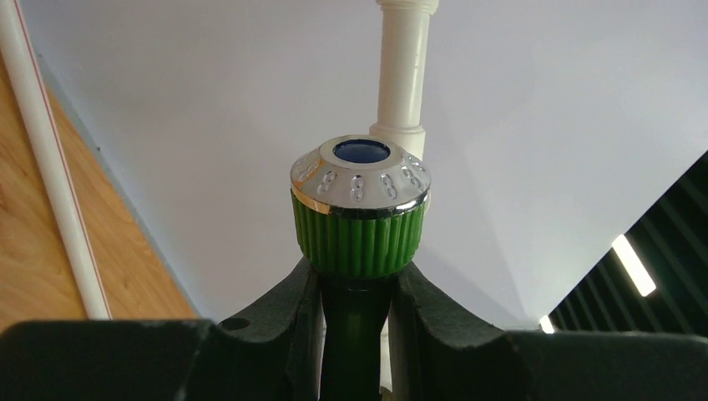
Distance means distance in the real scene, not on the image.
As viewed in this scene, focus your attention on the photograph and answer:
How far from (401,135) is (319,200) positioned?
0.490 feet

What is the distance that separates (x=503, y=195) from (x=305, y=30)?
0.440 m

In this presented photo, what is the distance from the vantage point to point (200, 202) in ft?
2.058

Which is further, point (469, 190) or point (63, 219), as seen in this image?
point (469, 190)

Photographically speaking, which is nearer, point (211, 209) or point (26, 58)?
point (26, 58)

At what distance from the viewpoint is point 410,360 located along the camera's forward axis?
2.96 inches

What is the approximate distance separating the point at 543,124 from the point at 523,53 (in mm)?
129

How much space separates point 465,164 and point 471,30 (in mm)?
219

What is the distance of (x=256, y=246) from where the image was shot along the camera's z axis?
2.393 ft

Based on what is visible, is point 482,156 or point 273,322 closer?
point 273,322

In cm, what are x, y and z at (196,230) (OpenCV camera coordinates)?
(-31.2, 5.1, 68.4)

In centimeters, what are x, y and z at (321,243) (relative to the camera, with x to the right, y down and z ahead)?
(-1.0, 1.0, 9.2)

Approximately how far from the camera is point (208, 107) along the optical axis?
1.610 feet

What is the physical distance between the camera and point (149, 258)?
2.162 ft

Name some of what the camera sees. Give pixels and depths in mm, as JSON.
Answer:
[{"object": "white pipe", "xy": [404, 75], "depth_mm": 222}]

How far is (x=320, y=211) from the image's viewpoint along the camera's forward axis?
0.087 meters

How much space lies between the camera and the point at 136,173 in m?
0.574

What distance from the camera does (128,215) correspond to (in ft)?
1.933
